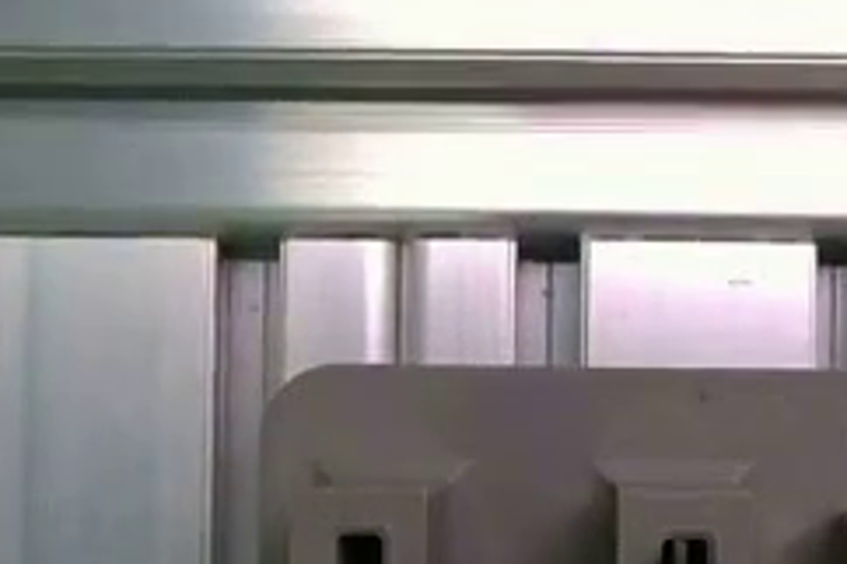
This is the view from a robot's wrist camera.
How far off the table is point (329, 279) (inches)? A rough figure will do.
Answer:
It's 0 in up.
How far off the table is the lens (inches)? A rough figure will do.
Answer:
The camera is at 7 in.
